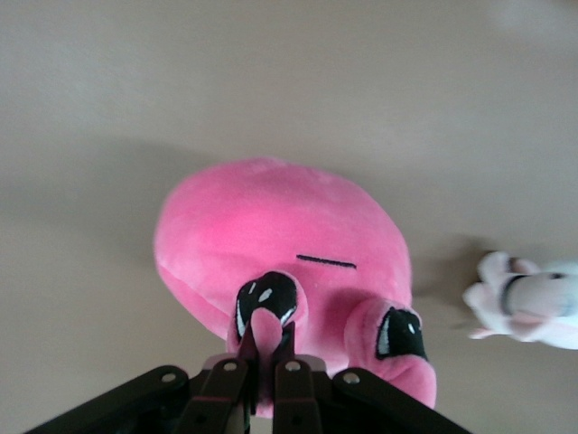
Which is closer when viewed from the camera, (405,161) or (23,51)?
(23,51)

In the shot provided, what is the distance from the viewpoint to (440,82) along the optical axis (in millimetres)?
456

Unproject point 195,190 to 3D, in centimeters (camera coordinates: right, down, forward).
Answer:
(-5.9, -1.9, 21.5)

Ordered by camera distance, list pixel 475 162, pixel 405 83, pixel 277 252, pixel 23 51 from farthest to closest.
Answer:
1. pixel 475 162
2. pixel 405 83
3. pixel 23 51
4. pixel 277 252

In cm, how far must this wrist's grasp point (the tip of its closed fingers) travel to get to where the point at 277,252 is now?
5.0

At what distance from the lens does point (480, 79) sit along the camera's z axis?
0.466m

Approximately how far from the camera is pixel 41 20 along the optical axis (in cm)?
35.7

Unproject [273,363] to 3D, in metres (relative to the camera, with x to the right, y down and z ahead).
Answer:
(-0.007, 0.052, 0.128)

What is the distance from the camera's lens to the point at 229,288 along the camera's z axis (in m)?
0.183

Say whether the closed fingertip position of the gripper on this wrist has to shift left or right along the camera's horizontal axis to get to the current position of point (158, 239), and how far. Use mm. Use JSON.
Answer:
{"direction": "left", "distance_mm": 71}

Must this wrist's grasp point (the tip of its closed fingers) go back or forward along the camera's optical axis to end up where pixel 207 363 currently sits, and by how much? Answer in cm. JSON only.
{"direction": "back", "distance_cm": 3.7}

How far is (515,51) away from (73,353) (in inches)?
27.93

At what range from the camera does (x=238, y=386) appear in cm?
10.8

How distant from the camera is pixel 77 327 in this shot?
17.60 inches

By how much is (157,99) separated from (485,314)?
21.22 inches

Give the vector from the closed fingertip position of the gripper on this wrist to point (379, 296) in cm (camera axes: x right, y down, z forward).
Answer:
(5.6, -2.3, 1.8)

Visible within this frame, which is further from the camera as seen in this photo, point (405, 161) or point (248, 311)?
point (405, 161)

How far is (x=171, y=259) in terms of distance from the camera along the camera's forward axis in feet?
0.671

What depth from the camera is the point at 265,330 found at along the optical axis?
0.452 feet

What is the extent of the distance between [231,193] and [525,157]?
0.495 meters

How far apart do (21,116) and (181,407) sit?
1.343ft

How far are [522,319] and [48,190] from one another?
59.6 cm

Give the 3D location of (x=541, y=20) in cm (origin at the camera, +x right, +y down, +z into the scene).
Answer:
(33.1, -26.6, 46.1)

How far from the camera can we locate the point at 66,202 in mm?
406

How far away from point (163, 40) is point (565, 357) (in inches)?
32.30

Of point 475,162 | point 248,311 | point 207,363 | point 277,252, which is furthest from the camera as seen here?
point 475,162
